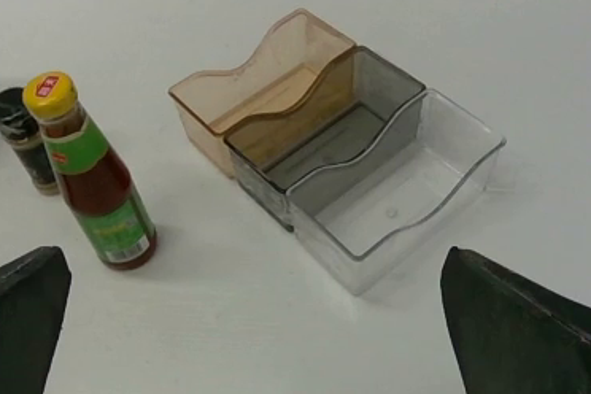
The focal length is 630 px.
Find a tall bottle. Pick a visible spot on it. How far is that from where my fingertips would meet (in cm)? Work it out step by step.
Where the fingertips would meet: pixel (250, 260), depth ~ 14.9 cm
Tall bottle: pixel (94, 177), depth ~ 43.1 cm
Forward = object depth - fingertip depth = 43.1 - 14.9 = 28.2 cm
Right of the fingertips ~ -10.7 cm
Down from the fingertips ~ -1.8 cm
Distance = sqrt(forward**2 + right**2 + down**2) = sqrt(28.2**2 + (-10.7)**2 + (-1.8)**2) = 30.2 cm
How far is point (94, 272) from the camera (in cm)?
52.5
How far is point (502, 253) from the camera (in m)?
0.49
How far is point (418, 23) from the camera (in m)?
0.67
